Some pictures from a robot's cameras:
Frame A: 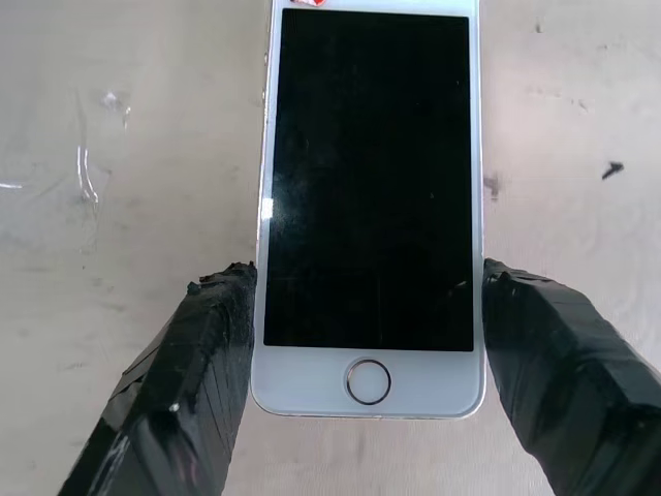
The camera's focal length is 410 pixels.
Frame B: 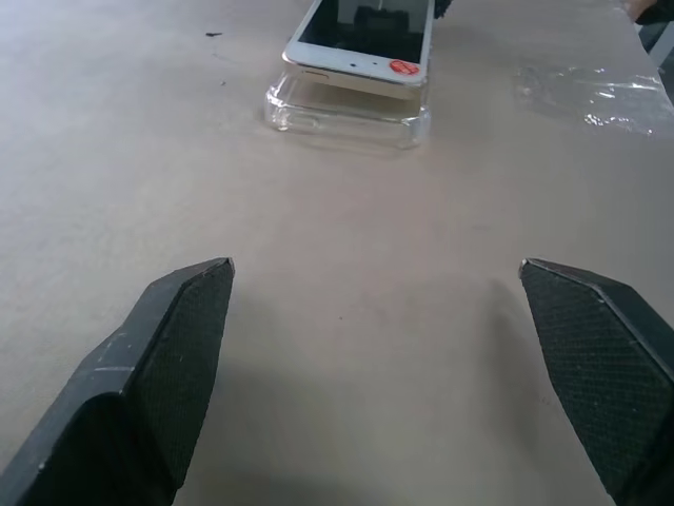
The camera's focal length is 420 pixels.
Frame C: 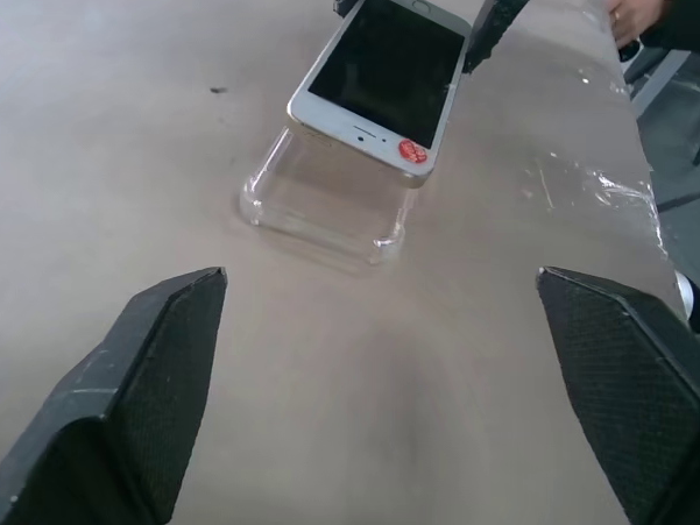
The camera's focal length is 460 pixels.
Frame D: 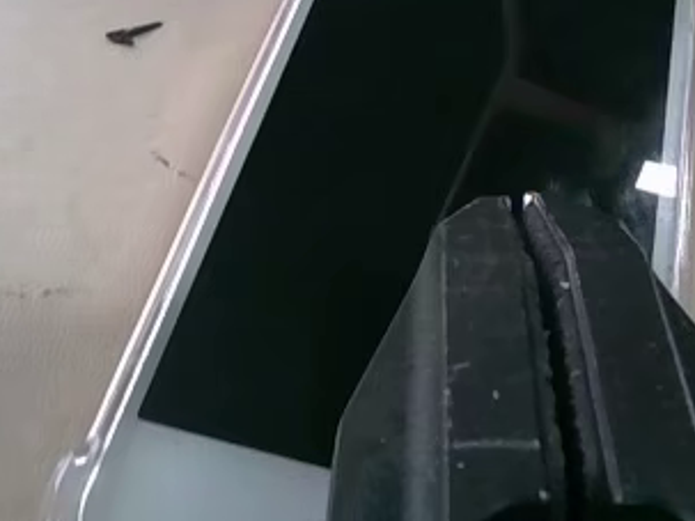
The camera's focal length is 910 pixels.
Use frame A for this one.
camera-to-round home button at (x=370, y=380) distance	9.4 cm
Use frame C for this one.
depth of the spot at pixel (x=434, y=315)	15.2 cm
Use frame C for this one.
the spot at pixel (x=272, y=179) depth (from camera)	17.9 cm
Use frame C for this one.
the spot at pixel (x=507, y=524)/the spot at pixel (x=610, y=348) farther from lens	the spot at pixel (x=507, y=524)
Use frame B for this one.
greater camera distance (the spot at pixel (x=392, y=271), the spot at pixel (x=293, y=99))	the spot at pixel (x=293, y=99)
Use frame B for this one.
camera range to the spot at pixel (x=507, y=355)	9.7 cm
